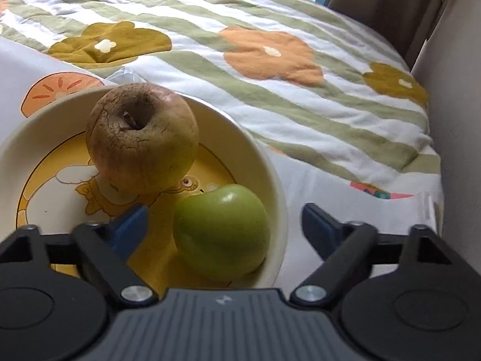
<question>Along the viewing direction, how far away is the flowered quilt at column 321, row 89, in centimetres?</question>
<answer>67.9 cm</answer>
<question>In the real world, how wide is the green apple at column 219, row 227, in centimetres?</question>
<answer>5.3 cm</answer>
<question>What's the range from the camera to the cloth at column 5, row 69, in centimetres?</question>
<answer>27.0 cm</answer>
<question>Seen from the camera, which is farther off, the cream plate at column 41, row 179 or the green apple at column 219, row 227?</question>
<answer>the cream plate</answer>
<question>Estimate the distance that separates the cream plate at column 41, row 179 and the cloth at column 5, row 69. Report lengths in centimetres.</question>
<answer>17.9 cm</answer>
